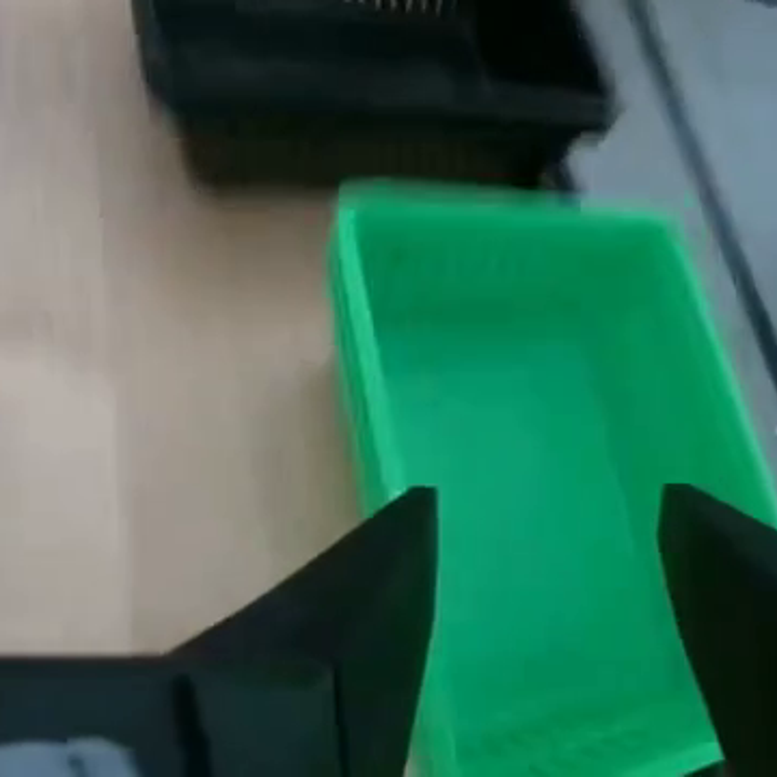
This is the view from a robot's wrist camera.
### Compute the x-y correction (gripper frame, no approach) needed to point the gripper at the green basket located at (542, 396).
right by 12 millimetres / down by 34 millimetres

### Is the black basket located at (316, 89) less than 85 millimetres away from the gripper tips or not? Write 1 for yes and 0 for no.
0

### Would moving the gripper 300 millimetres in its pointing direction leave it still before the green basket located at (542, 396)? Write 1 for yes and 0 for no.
0

